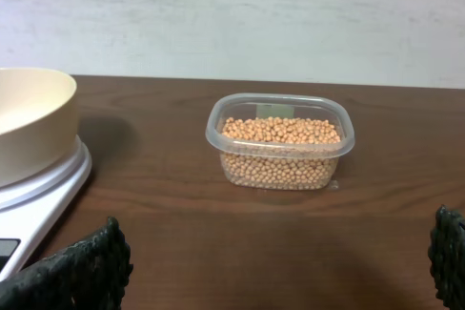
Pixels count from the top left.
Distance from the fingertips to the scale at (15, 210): 300 millimeters.
